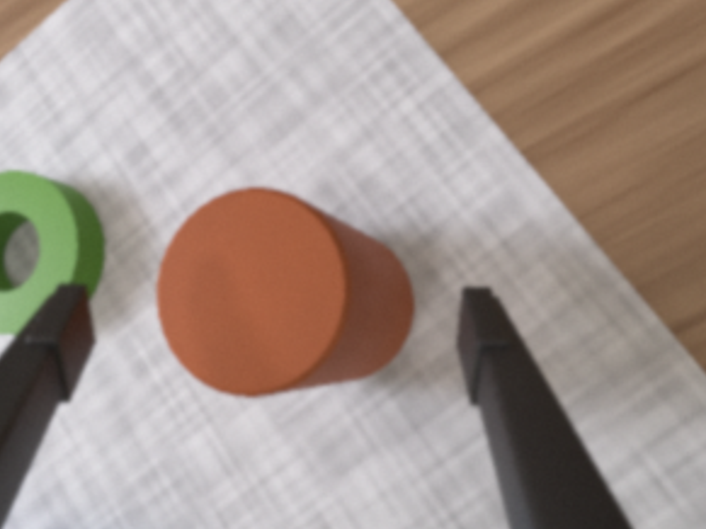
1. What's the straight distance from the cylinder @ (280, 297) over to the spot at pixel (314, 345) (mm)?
Around 15 mm
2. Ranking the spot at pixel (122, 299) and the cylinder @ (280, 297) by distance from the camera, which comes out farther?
The spot at pixel (122, 299)
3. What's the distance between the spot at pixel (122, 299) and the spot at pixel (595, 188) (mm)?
Around 182 mm
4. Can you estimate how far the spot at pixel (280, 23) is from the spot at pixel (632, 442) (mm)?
Around 196 mm
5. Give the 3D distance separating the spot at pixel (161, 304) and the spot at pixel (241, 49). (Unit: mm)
Around 136 mm
